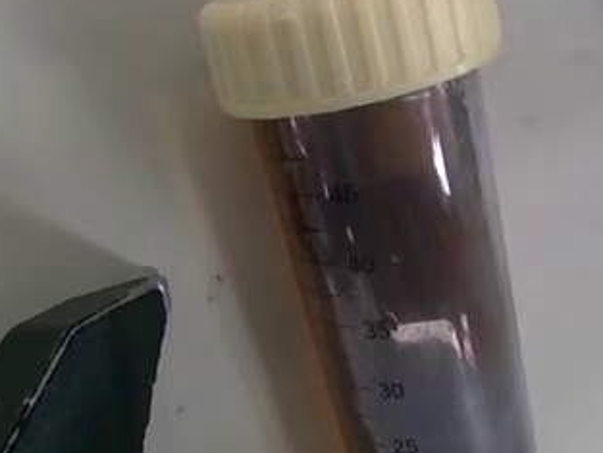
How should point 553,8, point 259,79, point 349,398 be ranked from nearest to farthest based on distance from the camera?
1. point 259,79
2. point 349,398
3. point 553,8

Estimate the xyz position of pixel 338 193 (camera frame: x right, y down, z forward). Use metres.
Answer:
(0.004, -0.004, 0.089)

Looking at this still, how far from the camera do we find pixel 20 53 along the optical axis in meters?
0.092

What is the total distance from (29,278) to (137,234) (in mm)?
14

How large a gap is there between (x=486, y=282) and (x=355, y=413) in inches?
0.99

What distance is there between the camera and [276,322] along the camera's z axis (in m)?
0.114

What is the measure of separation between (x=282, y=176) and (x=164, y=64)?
0.022 metres

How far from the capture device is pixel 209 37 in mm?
85

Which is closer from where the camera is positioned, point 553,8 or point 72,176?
point 72,176

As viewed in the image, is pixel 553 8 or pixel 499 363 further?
pixel 553 8

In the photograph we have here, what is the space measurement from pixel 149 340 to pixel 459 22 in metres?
0.053

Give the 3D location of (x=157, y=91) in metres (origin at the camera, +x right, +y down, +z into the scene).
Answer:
(-0.018, -0.017, 0.099)

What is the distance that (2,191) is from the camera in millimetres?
95

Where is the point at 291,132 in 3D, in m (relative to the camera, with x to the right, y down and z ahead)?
(-0.001, -0.011, 0.088)

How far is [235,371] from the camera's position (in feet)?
0.370

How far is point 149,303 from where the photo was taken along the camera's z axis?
0.320ft

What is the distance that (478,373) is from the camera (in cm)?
9.9

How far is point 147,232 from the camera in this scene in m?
0.103

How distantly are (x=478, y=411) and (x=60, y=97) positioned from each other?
0.220 feet

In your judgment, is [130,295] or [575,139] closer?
[130,295]

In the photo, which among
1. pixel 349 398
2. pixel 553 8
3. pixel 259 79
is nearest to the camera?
pixel 259 79

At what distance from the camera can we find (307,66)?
0.081 meters
